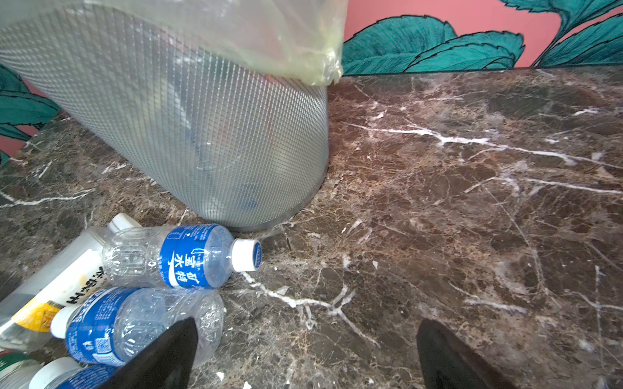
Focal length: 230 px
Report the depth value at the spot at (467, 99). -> approximately 13.8 inches
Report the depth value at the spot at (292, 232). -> approximately 10.9 inches
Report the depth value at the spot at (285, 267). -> approximately 10.0 inches
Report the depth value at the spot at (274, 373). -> approximately 8.0 inches
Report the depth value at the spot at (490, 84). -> approximately 14.1 inches
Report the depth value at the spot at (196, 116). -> approximately 5.8 inches
